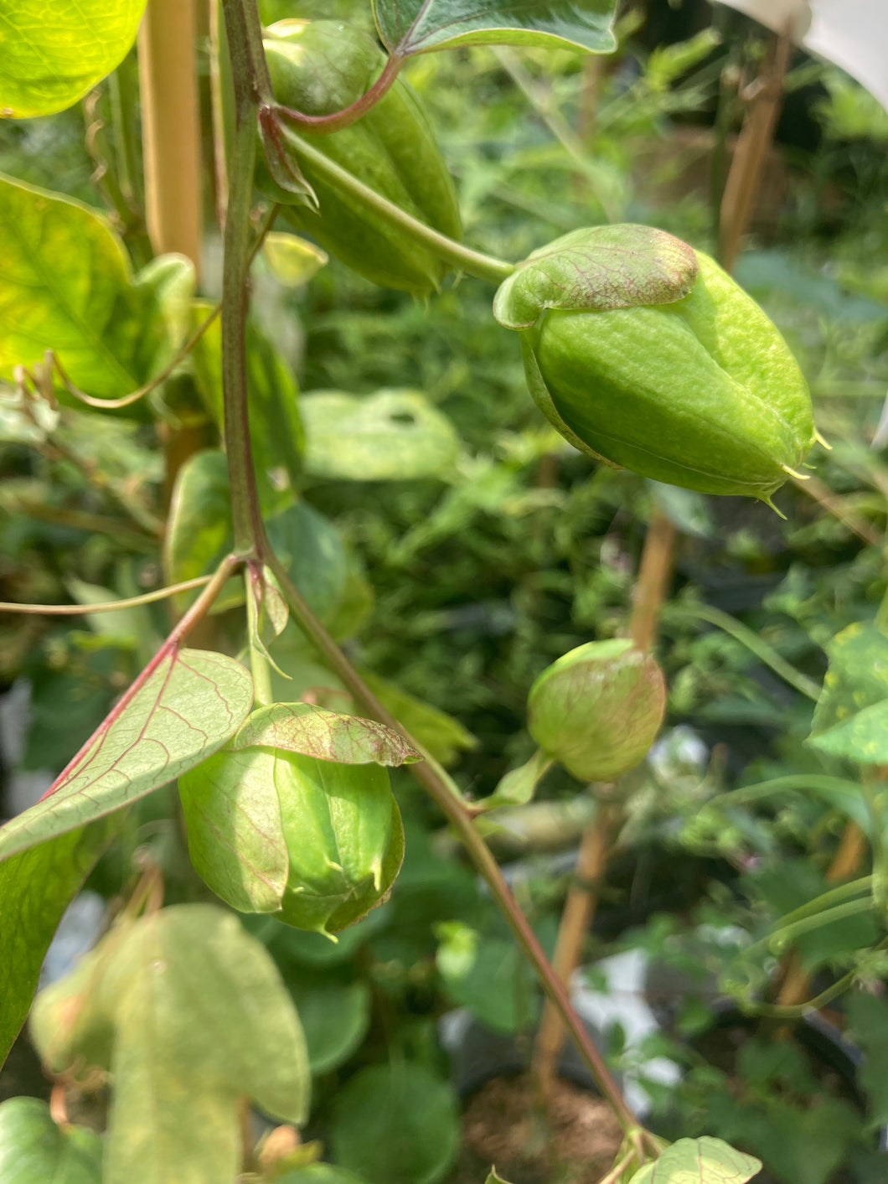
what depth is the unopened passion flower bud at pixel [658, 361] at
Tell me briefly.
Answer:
The unopened passion flower bud at pixel [658, 361] sits about 16.4 centimeters away.
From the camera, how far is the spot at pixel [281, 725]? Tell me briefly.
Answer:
17.3 centimeters or so.
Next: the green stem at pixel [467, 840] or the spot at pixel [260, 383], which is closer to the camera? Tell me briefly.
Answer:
It looks like the green stem at pixel [467, 840] is nearer.
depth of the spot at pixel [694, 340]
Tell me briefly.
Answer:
Roughly 16.6 centimeters from the viewpoint.
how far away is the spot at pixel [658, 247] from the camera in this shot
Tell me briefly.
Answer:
Its depth is about 16.7 centimeters.
